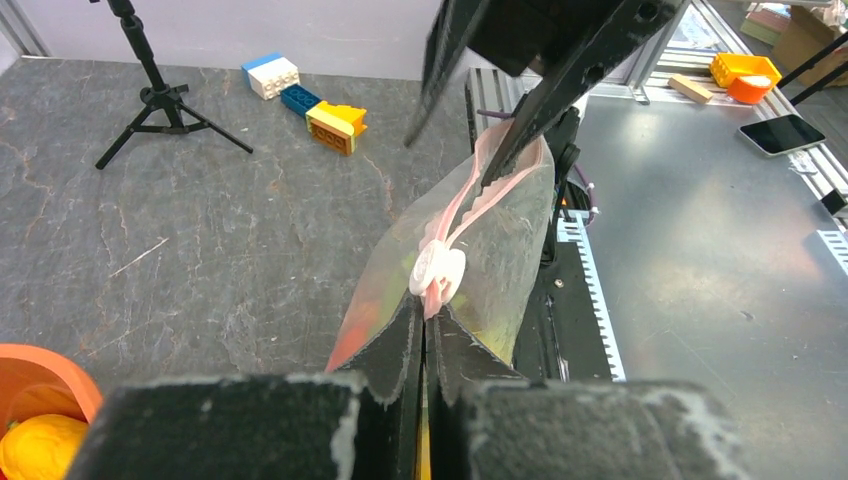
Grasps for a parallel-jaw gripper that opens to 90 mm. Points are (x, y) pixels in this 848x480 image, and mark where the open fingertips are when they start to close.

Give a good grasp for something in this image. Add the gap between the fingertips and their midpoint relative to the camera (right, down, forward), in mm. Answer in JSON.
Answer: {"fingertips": [[321, 146], [366, 118]], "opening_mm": 87, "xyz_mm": [-122, -156, 617]}

